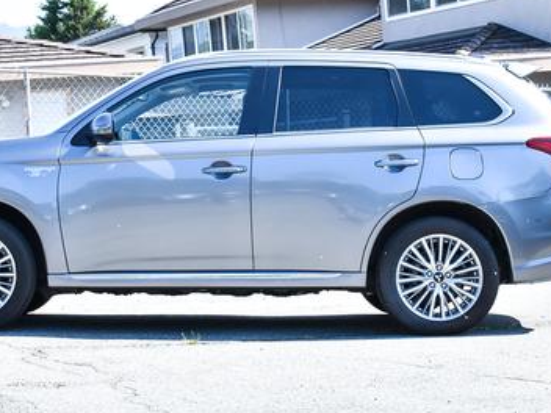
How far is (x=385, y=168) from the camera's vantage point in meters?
9.35

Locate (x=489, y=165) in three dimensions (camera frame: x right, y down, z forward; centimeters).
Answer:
(134, -26, 938)

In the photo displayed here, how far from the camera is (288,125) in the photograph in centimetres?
953

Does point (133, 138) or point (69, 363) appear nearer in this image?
point (69, 363)

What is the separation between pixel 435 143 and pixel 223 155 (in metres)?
1.35

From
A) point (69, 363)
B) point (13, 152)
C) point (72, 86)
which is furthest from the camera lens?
point (72, 86)

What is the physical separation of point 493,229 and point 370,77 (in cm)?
126

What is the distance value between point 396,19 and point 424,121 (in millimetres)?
21310

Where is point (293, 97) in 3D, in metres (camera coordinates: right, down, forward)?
(0.12, -0.70, 9.58)

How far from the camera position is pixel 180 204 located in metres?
9.38

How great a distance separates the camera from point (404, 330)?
9.49 meters

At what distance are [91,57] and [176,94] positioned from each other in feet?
58.2

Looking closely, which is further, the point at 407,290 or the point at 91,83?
the point at 91,83

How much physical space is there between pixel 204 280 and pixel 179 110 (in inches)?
44.0

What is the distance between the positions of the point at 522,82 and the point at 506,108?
1.08ft

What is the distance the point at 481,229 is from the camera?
9.57 m

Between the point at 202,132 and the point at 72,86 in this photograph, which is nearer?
the point at 202,132

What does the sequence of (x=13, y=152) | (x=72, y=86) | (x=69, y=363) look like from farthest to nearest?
(x=72, y=86), (x=13, y=152), (x=69, y=363)

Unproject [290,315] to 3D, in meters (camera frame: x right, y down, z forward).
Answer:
(0.11, 0.78, 10.66)

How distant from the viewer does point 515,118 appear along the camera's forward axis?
31.3 ft

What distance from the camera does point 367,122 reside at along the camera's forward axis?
954 cm

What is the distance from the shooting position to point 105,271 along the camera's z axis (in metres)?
9.41

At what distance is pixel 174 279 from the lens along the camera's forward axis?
30.8 feet
